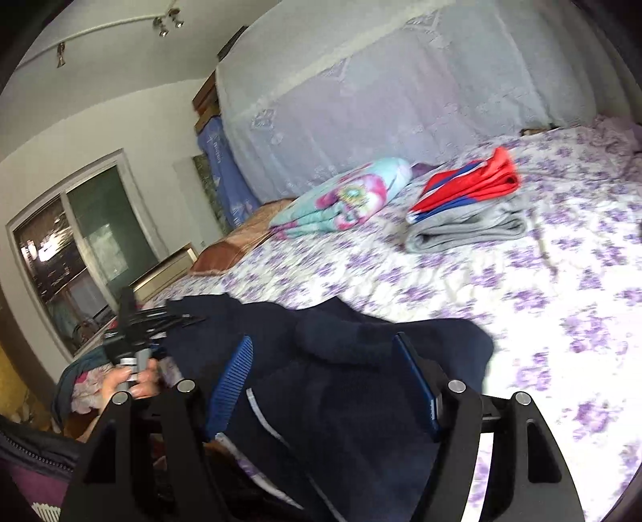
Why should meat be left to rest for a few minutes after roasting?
Resting lets the juices settle through the meat so that it stays moist when cut.
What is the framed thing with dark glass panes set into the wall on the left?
A window
From where this photo was taken, how far away is the spot seen at 361,386 in inches?
8.0 inches.
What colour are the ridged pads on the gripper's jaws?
Blue
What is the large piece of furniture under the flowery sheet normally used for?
Sleeping
Taking depth into account, what's the distance between the folded clothes seen at 470,209 and the spot seen at 361,386 in inches?
13.0 inches.
Could you estimate how far the spot at pixel 502,234 is from the camera in inches?
13.0 inches.
What's the camera depth reading for the folded clothes seen at 470,209 in inches?
13.8 inches.
